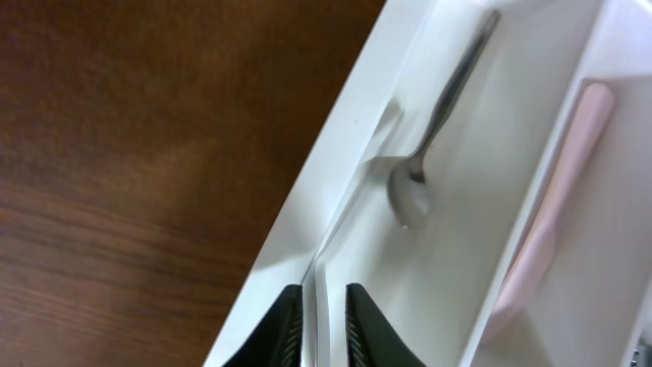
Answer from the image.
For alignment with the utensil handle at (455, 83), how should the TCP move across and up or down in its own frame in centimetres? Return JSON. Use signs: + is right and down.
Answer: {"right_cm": 7.2, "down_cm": -4.2}
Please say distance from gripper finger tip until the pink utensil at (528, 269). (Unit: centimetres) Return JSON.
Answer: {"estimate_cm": 15.4}
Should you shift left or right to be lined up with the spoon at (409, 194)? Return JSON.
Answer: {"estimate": "right"}
